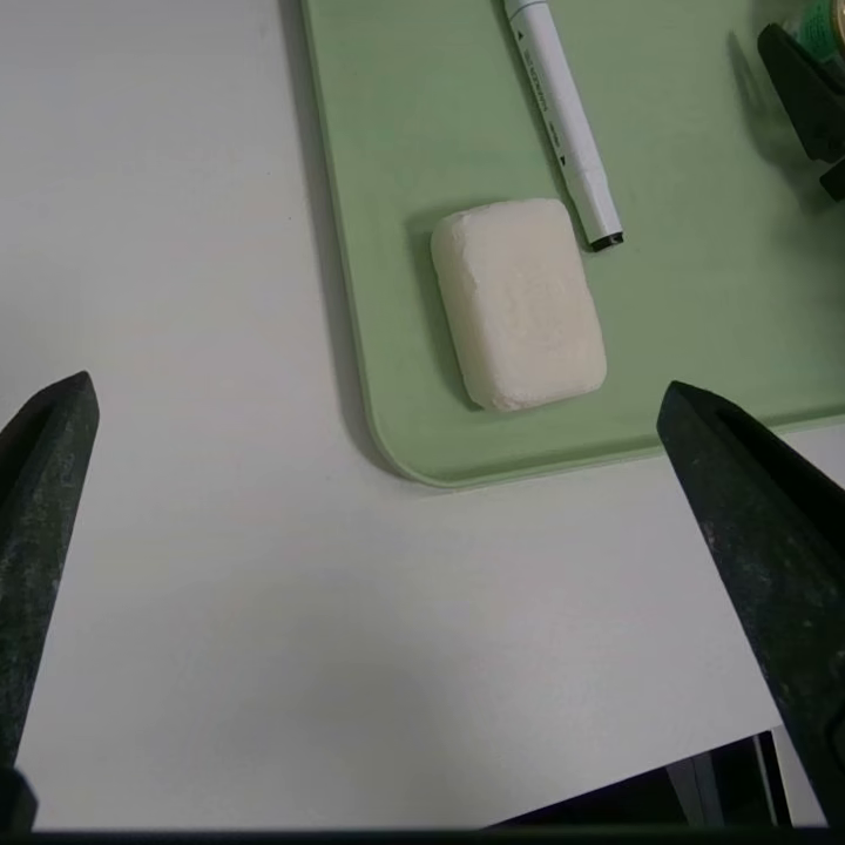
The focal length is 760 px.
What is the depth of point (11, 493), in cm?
9.4
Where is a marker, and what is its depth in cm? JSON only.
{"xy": [572, 162], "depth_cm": 34.5}
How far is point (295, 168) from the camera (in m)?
0.318
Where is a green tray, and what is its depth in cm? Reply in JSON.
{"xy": [781, 301], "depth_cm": 38.9}
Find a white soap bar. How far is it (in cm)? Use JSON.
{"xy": [525, 326], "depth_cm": 30.9}
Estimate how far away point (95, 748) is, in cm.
27.2
